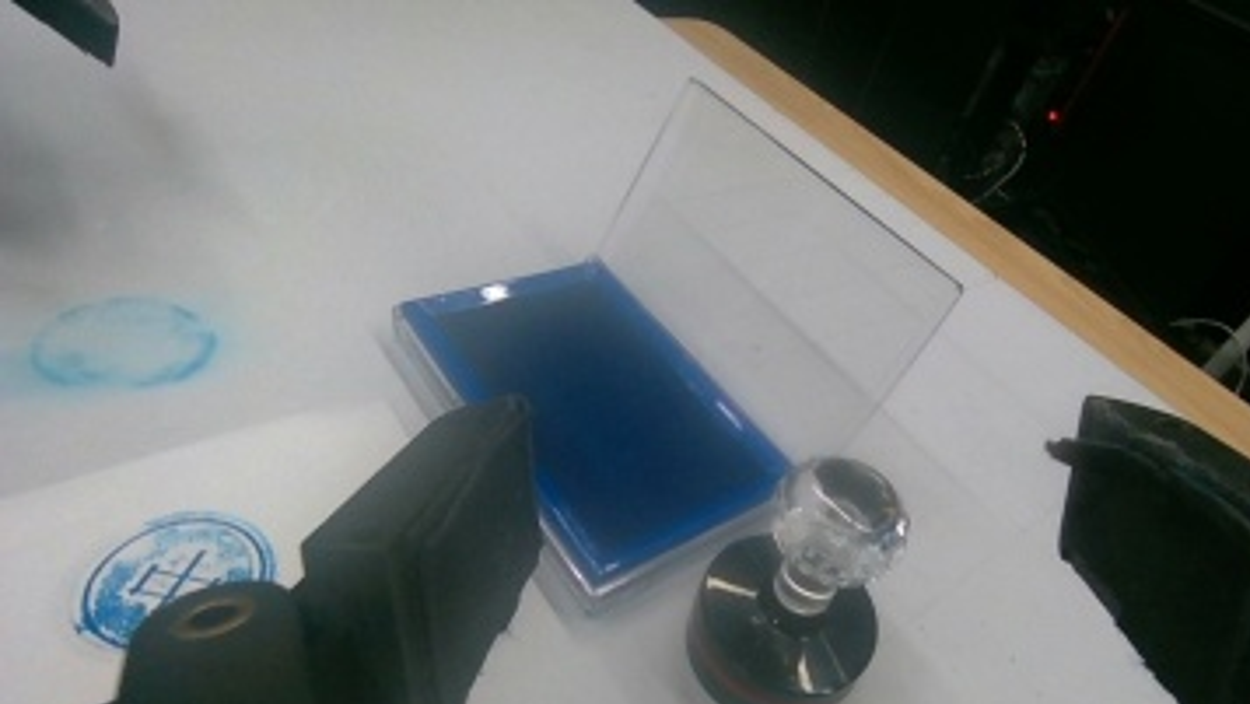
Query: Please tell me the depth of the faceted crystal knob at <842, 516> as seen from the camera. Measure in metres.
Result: Approx. 0.178 m.
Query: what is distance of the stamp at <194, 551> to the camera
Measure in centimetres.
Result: Approx. 20.5 cm.
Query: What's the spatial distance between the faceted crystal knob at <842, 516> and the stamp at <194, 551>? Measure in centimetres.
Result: Approx. 17.5 cm.
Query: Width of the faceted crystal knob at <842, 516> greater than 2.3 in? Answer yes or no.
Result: No.
